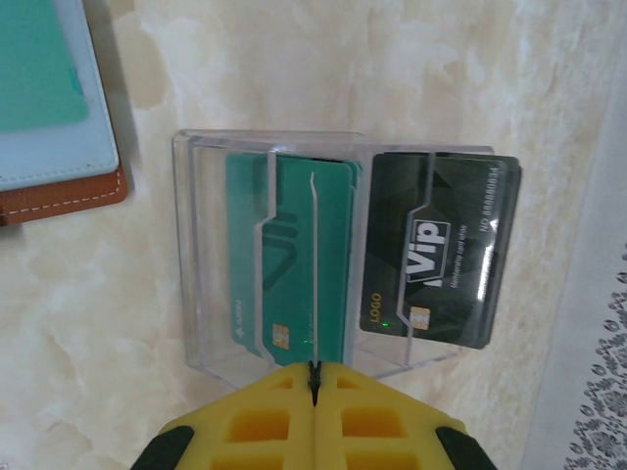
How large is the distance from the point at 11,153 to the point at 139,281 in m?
0.064

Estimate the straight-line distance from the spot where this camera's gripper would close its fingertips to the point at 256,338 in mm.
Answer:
82

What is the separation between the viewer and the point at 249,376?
0.198 metres

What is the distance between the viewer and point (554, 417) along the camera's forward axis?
49.7 centimetres

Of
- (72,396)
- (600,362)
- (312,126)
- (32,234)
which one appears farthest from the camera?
(600,362)

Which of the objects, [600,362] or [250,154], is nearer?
[250,154]

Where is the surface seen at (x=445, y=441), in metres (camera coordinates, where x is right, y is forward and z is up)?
(0.020, 0.059, -0.031)

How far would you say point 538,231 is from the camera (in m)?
0.354

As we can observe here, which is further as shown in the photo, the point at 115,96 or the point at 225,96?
the point at 225,96

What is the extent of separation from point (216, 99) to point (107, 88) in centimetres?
3.9

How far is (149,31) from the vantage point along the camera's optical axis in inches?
5.24

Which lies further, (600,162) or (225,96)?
(600,162)

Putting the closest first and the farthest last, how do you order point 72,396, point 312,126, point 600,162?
point 72,396 → point 312,126 → point 600,162

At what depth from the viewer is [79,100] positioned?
11.3cm

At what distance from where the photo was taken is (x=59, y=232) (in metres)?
0.133

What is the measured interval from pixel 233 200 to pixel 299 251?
0.121ft

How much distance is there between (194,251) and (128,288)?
29mm

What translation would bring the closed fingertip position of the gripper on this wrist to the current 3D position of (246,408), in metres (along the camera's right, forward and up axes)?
(-0.013, -0.023, 0.004)

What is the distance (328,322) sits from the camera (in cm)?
14.9

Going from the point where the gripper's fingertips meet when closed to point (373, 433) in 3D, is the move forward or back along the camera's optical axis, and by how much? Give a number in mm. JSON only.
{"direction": "back", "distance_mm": 21}

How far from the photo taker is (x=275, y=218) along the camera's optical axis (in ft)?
0.490

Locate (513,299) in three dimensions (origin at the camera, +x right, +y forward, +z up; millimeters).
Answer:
(188, 360, -56)

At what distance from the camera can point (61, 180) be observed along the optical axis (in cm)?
11.7

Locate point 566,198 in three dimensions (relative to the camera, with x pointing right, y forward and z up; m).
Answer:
(0.246, 0.371, 0.040)

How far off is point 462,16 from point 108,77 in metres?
0.197

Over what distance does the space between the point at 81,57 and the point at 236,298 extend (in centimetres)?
10.6

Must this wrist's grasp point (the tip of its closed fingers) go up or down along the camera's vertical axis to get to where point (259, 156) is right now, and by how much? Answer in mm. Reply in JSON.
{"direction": "up", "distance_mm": 67}
